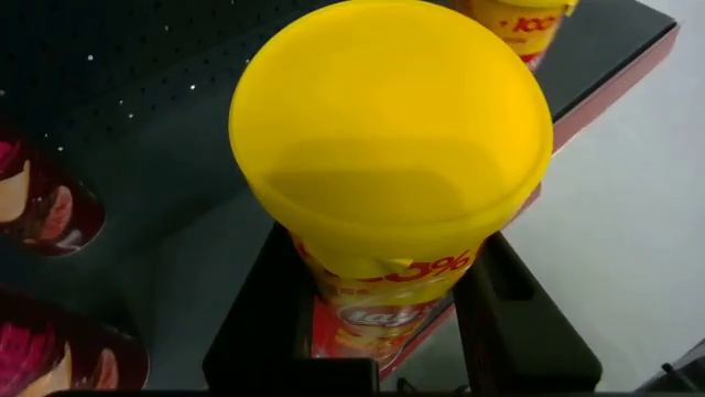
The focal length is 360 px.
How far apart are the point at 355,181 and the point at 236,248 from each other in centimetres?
27.9

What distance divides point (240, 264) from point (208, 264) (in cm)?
2.8

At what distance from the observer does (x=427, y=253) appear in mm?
61

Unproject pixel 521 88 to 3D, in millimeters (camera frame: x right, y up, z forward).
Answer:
(33, 22, 70)

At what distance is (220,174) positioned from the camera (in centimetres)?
36.2

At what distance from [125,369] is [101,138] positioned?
259mm

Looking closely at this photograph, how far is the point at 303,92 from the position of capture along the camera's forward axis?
0.07 m

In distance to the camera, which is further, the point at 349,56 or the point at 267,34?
the point at 267,34

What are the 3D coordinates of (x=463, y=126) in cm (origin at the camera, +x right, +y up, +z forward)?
(2.0, 1.4, 6.6)

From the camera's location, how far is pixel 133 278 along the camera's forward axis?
30.1cm

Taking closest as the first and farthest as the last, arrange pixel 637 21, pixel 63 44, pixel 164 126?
1. pixel 63 44
2. pixel 164 126
3. pixel 637 21

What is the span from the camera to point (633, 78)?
1.509 ft

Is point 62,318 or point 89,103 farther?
point 89,103

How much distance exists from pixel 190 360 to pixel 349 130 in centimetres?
26.7

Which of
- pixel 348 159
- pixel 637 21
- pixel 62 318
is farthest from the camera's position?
pixel 637 21

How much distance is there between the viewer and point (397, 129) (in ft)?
0.21

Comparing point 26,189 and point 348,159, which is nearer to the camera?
point 348,159

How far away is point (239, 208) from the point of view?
339mm

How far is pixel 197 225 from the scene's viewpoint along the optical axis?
0.33m

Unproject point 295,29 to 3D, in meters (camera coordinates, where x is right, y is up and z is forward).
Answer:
(-0.012, 0.036, 0.075)

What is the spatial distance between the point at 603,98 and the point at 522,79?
18.28 inches

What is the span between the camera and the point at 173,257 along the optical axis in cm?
31.1

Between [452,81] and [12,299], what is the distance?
0.708 ft
